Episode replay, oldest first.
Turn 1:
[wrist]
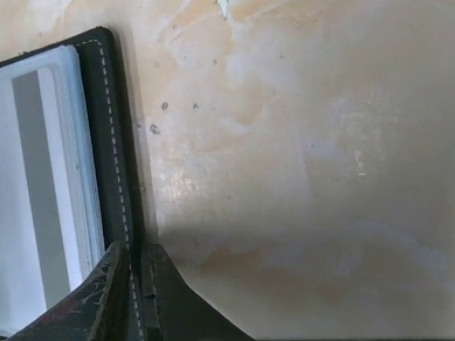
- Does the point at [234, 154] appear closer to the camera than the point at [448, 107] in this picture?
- No.
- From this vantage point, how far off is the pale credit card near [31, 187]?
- 159 millimeters.
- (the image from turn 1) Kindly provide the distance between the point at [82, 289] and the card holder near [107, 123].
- 62 millimeters.
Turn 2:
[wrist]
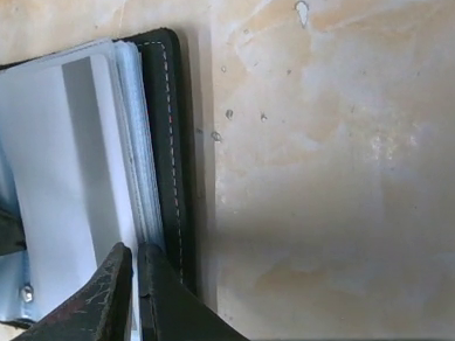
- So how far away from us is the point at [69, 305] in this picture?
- 92 millimeters.
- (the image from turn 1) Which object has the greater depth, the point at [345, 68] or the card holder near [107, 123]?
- The card holder near [107, 123].
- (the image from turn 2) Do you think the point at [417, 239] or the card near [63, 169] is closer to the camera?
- The point at [417, 239].
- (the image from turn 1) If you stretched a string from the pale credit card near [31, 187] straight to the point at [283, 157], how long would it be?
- 83 millimeters.
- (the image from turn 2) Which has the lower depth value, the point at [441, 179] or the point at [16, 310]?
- The point at [441, 179].
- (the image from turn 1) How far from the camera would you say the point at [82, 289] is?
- 100 millimeters.
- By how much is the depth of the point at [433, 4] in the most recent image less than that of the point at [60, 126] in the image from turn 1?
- 35 millimeters.
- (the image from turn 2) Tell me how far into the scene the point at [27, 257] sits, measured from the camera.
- 181 millimeters.
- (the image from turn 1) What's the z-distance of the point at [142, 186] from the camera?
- 152 millimeters.
